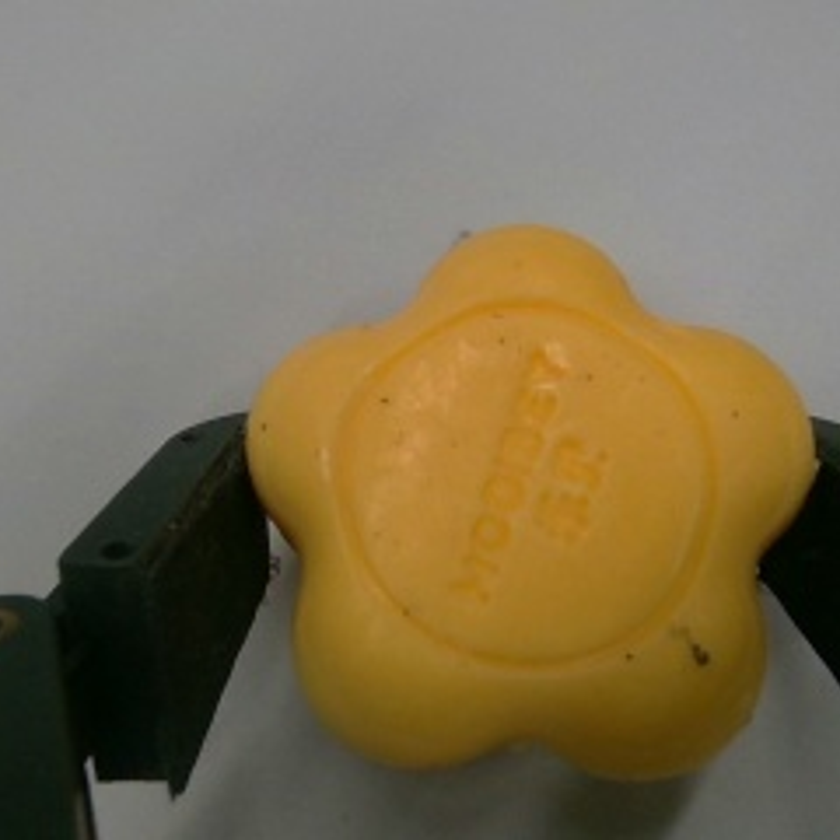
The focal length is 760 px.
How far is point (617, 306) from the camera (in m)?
0.08
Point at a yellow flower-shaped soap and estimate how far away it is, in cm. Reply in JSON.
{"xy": [533, 463], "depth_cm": 7.3}
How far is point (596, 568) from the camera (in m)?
0.07
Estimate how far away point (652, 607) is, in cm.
7.2
